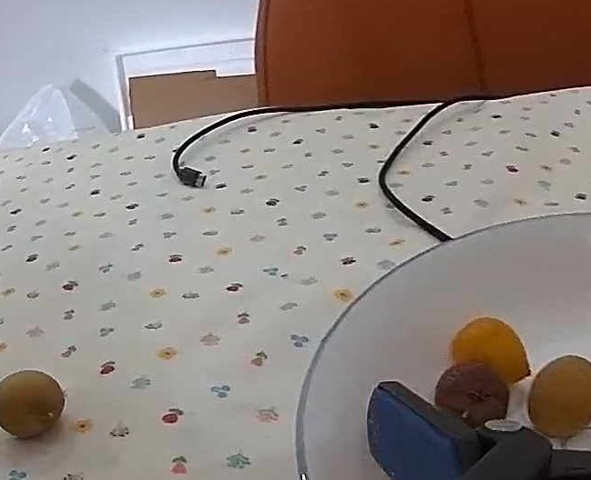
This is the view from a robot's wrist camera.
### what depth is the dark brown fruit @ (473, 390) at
20.8 centimetres

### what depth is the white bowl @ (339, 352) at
21.7 centimetres

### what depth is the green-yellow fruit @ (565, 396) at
20.3 centimetres

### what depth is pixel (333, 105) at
52.1 centimetres

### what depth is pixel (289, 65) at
54.5 centimetres

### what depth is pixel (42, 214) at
42.7 centimetres

